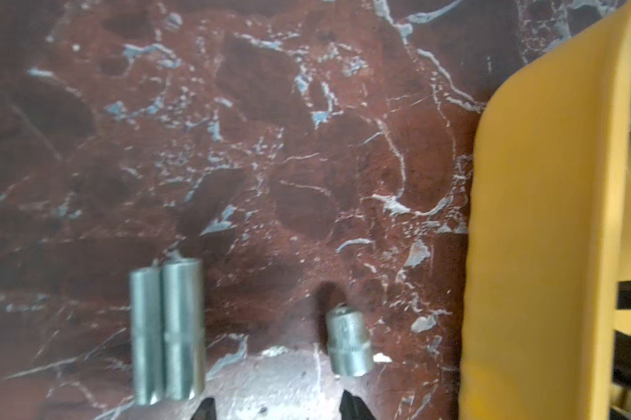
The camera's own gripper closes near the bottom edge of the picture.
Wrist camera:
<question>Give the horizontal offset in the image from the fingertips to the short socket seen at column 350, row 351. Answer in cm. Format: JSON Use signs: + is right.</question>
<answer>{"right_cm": 3.0}</answer>
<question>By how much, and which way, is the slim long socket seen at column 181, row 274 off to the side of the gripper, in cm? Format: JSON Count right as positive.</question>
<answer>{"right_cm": -3.6}</answer>
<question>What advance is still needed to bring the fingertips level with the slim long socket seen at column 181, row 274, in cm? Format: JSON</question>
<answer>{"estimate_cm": 3.2}</answer>
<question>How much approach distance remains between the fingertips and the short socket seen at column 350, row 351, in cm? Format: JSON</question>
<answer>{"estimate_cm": 3.4}</answer>
